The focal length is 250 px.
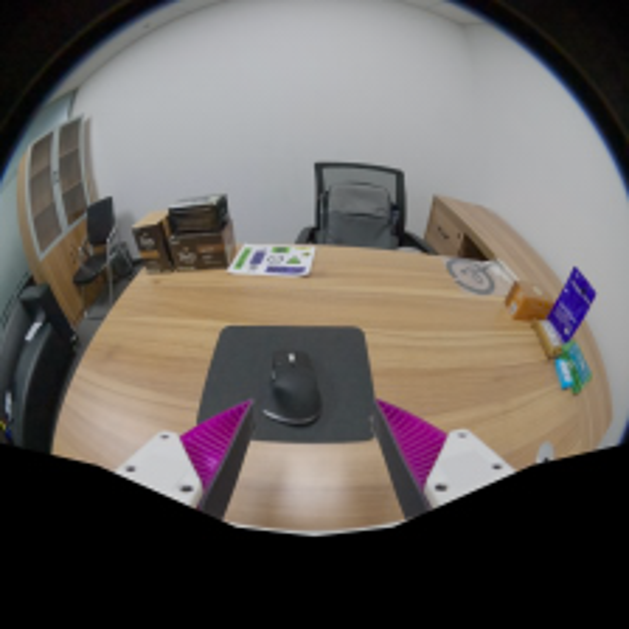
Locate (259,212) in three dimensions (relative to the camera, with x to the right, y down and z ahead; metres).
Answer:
(-0.402, -0.740, 1.657)

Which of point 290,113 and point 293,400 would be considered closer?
point 293,400

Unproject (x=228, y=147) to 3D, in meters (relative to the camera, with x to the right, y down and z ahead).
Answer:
(-0.584, -1.126, 1.307)

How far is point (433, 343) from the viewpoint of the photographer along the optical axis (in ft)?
1.37

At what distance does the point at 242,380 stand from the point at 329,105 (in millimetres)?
1601

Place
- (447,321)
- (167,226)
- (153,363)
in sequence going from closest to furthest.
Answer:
1. (153,363)
2. (447,321)
3. (167,226)

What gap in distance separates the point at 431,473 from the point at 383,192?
3.392 feet

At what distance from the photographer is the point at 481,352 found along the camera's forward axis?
0.40 metres

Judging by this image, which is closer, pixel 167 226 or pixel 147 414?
pixel 147 414

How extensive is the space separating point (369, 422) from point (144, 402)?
1.162 ft

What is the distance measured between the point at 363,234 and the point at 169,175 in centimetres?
156.2

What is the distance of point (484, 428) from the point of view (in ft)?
0.94

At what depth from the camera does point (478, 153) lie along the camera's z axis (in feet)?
3.78

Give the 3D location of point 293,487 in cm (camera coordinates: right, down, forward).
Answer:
(-2.7, 21.5, 24.7)

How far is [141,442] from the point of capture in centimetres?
25.9

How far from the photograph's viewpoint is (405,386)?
35.5cm

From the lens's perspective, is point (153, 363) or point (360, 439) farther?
point (153, 363)

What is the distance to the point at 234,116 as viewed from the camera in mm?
1145

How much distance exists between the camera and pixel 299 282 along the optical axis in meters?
0.54

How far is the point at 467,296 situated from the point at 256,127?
155.2 cm

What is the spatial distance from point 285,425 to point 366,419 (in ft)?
0.37

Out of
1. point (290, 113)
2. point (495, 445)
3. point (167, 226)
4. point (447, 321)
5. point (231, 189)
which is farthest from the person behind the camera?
point (231, 189)

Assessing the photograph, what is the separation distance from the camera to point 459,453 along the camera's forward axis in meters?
0.08
